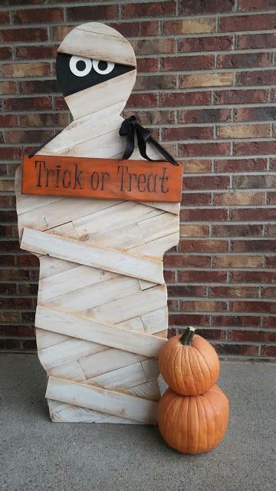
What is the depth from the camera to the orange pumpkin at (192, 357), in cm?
175.9
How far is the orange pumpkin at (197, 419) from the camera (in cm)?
175.2
